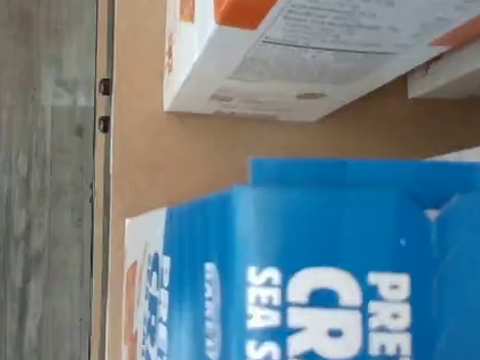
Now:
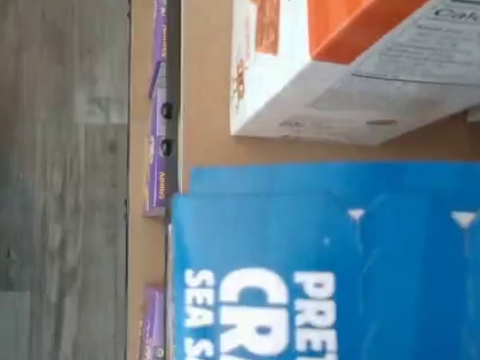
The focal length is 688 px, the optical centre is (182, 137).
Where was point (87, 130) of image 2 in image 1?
[54, 112]
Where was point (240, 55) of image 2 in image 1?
[170, 27]
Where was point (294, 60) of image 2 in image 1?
[205, 26]
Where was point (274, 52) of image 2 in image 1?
[191, 19]
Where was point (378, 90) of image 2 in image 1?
[294, 58]
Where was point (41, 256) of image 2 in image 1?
[6, 240]
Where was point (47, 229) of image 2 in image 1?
[12, 214]
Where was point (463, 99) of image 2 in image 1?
[383, 69]
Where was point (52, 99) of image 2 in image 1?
[17, 81]
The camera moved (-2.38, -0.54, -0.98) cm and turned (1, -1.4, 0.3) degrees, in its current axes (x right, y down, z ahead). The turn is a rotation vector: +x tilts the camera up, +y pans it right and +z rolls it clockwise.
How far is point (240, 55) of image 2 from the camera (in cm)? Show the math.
Match in image 1: (170, 27)
Lens distortion: small
Corrected for the turn = (170, 27) rotated by (-1, 1.4, -0.3) degrees = (186, 39)
Shift in x = 186 - 240 = -54 px
Pixels from centre = 186 - 182 = 4 px
Depth = (focal length × move right - pixels from centre × move ahead) / shift = (688 × (-2.38) - 4 × (-0.98)) / (-54) = (-1637.44 - (-3.92)) / (-54) = -1633.52 / (-54) = 30.3 cm
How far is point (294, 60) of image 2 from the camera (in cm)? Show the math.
Match in image 1: (205, 26)
Lens distortion: small
Corrected for the turn = (205, 26) rotated by (-1, 1.4, -0.3) degrees = (221, 38)
Shift in x = 221 - 294 = -73 px
Pixels from centre = 221 - 182 = 39 px
Depth = (focal length × move right - pixels from centre × move ahead) / shift = (688 × (-2.38) - 39 × (-0.98)) / (-73) = (-1637.44 - (-38.22)) / (-73) = -1599.22 / (-73) = 21.9 cm
